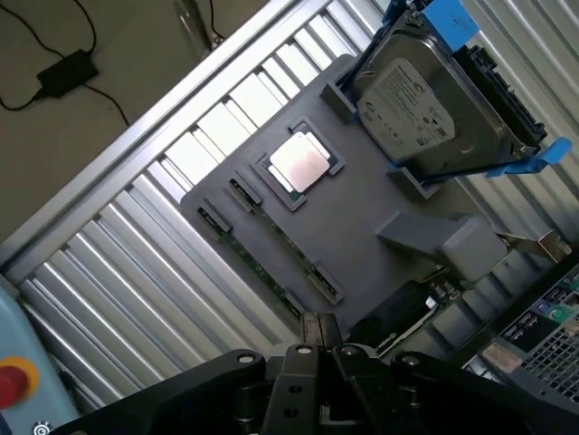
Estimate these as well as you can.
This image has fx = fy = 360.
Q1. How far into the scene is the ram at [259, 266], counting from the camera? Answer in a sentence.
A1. Seen from the camera, the ram at [259, 266] lies at a depth of 32.0cm.

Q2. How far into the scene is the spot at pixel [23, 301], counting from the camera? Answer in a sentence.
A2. Seen from the camera, the spot at pixel [23, 301] lies at a depth of 32.2cm.

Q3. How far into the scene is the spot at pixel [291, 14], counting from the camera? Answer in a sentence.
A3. Seen from the camera, the spot at pixel [291, 14] lies at a depth of 32.4cm.

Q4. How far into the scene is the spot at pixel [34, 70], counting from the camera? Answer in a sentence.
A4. Seen from the camera, the spot at pixel [34, 70] lies at a depth of 108.7cm.

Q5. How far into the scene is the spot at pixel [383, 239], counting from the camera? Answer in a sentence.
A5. Seen from the camera, the spot at pixel [383, 239] lies at a depth of 32.3cm.

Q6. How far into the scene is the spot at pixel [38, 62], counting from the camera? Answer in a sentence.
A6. Seen from the camera, the spot at pixel [38, 62] lies at a depth of 108.7cm.

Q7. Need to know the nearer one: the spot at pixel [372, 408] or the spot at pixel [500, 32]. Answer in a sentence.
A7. For the spot at pixel [372, 408] versus the spot at pixel [500, 32], closer to the camera is the spot at pixel [372, 408].

